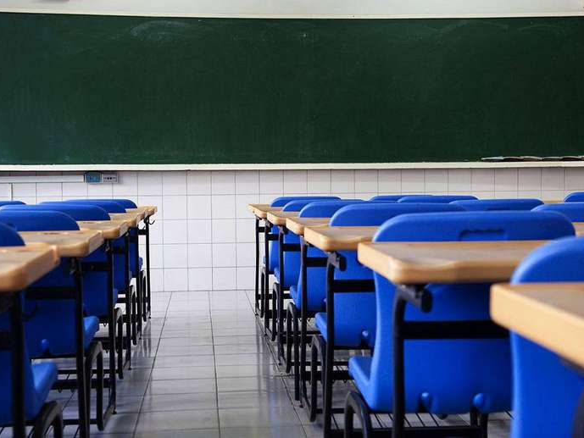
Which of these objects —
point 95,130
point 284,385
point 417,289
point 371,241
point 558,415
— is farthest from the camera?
point 95,130

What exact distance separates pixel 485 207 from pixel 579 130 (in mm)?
4591

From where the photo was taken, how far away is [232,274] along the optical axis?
6.77 meters

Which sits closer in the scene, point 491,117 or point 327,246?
point 327,246

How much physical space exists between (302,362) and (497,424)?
2.72 feet

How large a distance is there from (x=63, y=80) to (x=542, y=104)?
14.3 feet

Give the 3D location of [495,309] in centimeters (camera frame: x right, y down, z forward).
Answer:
(23, 10, 81)

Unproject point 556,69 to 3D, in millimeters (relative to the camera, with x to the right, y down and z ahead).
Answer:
(2463, -1390, 6761)

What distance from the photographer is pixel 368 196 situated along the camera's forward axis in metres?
6.81

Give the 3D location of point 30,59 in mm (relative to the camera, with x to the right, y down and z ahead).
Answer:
(-2260, -1375, 6285)

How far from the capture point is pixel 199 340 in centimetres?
459

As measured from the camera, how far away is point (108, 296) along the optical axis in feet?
9.91

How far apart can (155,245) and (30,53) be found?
1.99 m

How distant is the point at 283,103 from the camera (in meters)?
6.58

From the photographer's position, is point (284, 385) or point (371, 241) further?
point (284, 385)

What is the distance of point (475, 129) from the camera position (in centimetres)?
674

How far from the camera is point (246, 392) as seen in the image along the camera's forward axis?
3386 mm

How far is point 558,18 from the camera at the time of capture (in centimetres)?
673

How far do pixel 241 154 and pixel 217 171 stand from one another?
28cm

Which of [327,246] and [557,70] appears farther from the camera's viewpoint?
[557,70]

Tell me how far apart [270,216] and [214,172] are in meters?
3.13

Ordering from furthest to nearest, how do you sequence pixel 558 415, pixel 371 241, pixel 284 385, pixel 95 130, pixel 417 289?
pixel 95 130 > pixel 284 385 > pixel 371 241 > pixel 417 289 > pixel 558 415

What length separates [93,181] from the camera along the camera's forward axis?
21.3 feet
